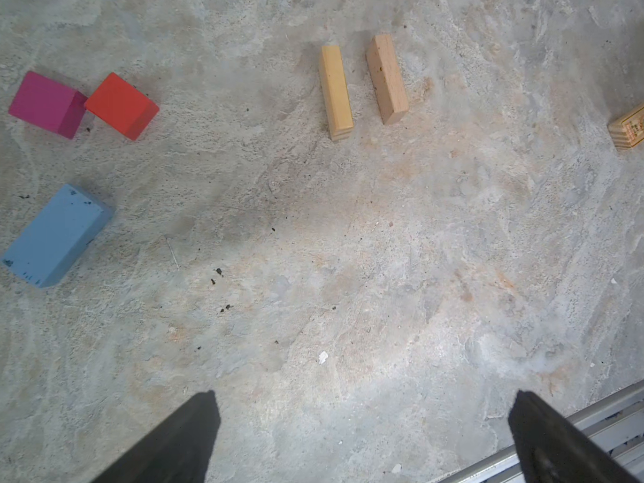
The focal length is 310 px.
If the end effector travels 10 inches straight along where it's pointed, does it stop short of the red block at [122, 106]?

No

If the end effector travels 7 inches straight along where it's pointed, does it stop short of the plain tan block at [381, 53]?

Yes

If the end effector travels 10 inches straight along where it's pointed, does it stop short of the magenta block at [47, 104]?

No

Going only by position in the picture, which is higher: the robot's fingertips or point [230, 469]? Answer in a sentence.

In the picture, the robot's fingertips appear higher than point [230, 469].

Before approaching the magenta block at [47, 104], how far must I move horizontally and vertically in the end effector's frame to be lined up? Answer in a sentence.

The gripper should go 8.2 inches left and 2.5 inches up.

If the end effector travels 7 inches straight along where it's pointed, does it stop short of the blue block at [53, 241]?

No

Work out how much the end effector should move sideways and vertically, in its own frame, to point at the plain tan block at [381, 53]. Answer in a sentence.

Move 0.7 inches right and 3.6 inches up.

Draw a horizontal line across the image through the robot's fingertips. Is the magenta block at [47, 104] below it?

No.

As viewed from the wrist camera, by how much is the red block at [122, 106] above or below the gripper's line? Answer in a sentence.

You need 2.4 inches up.

